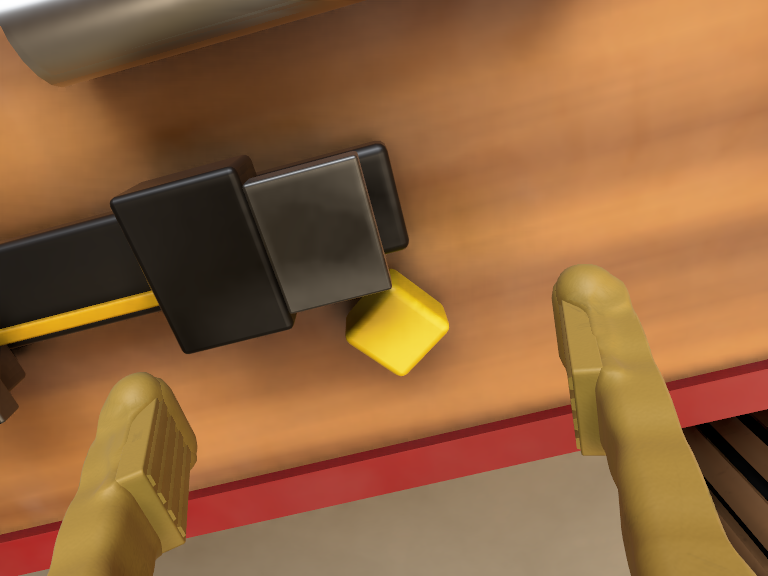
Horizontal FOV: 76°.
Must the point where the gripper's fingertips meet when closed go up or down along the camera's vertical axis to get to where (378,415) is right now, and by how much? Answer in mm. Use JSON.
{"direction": "down", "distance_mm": 30}

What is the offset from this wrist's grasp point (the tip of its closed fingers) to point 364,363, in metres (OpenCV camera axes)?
(-0.002, 0.008, 0.050)

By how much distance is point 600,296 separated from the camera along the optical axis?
0.111 meters

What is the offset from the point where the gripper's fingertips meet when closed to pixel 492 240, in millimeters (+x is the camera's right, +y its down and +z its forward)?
(42, -36, 33)

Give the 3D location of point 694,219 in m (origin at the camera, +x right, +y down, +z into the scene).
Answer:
(0.105, -0.023, 0.167)

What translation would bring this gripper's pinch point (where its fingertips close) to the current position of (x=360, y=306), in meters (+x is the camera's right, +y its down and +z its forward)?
(-0.003, -0.014, 0.031)

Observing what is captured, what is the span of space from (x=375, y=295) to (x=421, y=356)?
26 mm

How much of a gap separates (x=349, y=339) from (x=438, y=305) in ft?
0.107

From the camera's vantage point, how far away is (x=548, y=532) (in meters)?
1.412

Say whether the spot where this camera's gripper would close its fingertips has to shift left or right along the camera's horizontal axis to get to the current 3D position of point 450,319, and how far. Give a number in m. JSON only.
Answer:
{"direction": "right", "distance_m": 0.029}

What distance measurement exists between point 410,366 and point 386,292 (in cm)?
2.8

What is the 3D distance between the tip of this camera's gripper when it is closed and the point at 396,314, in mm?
27

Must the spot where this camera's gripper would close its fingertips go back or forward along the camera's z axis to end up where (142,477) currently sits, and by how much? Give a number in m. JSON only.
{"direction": "back", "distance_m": 0.036}

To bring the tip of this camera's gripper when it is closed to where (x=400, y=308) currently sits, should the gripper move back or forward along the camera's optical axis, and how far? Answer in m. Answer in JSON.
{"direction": "forward", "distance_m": 0.021}

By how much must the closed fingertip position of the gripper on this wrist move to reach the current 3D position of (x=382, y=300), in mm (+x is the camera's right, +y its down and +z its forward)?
(5, -16, 21)

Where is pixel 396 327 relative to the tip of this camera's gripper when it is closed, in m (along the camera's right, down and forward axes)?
(0.009, -0.008, 0.024)

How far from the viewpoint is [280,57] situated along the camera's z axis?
0.463 feet

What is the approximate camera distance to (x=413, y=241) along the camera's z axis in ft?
0.543

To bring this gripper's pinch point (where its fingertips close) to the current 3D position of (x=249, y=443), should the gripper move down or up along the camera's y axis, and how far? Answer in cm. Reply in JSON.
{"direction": "down", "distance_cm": 4.2}

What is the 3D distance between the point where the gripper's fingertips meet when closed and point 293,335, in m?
0.052
